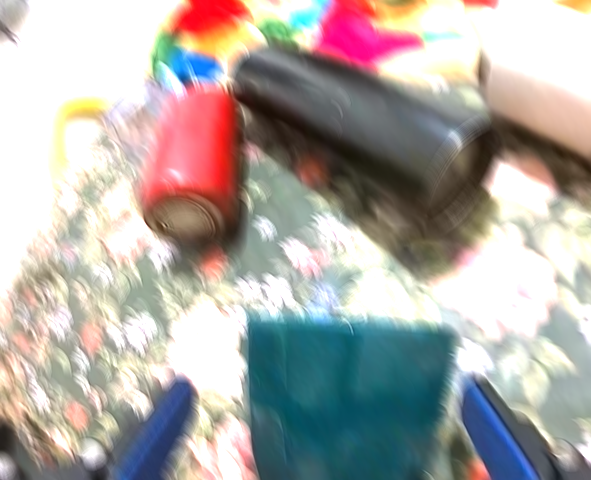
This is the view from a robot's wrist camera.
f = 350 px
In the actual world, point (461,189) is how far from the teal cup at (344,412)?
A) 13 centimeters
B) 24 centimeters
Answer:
A
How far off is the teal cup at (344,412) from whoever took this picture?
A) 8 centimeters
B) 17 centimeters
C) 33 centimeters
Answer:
A
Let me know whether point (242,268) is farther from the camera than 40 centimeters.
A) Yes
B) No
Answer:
B
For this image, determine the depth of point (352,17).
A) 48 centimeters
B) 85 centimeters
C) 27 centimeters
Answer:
A
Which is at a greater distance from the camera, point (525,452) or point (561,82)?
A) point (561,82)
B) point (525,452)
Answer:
A
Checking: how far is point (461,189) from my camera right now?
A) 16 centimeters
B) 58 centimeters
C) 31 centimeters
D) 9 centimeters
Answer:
A
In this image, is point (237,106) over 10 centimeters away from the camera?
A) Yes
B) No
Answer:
A
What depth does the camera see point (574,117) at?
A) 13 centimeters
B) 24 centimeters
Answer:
A
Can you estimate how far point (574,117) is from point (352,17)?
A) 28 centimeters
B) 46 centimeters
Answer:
B
